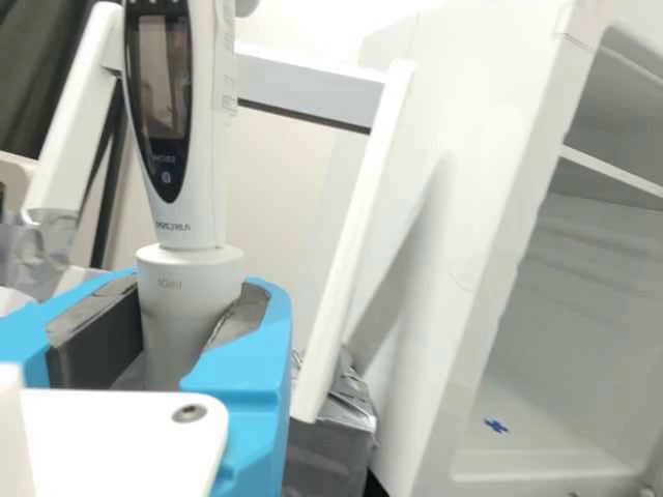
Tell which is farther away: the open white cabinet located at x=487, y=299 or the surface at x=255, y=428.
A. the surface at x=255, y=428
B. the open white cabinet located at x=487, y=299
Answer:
B.
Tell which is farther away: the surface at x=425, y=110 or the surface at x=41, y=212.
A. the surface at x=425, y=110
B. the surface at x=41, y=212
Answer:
A.
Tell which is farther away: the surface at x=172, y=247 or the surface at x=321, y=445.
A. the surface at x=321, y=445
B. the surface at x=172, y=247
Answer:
A.
